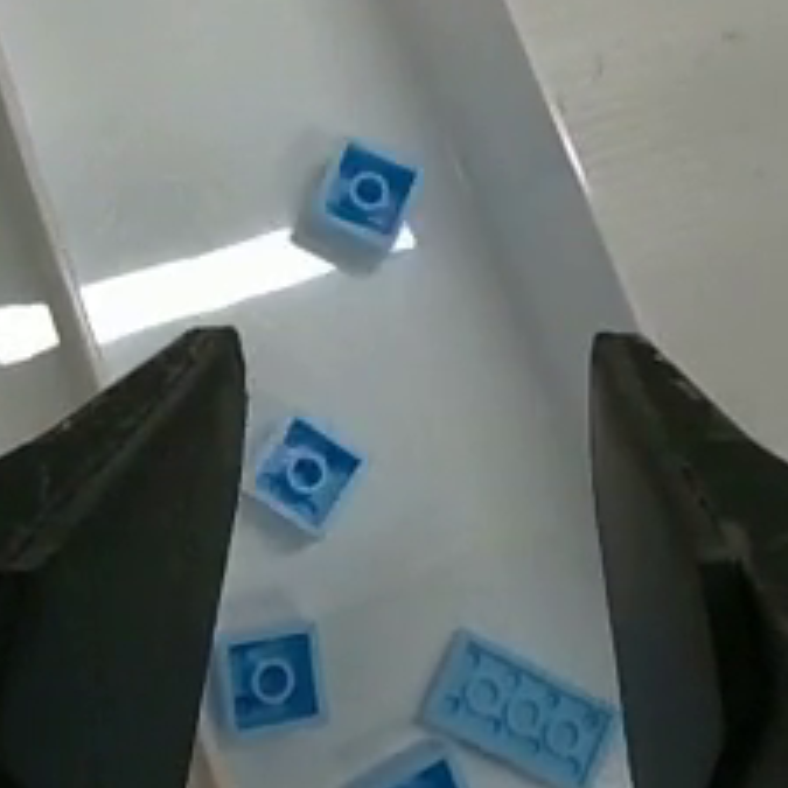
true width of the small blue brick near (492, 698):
16 millimetres
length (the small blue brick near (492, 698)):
32 millimetres
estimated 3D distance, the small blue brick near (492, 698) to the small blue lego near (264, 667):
41 millimetres
